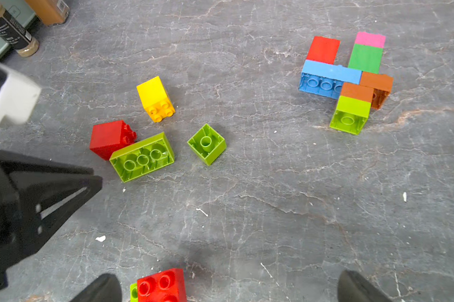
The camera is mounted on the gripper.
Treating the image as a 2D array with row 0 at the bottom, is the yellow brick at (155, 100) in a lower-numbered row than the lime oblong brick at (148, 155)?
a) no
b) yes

a

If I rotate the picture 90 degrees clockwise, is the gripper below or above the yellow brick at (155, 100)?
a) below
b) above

a

